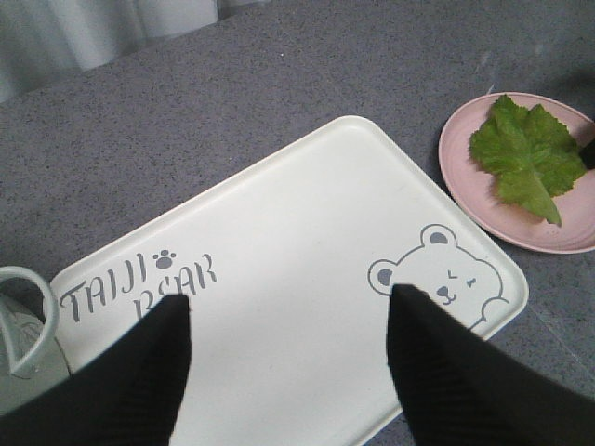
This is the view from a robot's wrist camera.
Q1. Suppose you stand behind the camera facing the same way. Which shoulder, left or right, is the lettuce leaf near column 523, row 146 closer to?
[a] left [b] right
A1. b

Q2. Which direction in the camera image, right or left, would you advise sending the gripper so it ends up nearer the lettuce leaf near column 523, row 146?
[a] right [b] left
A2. a

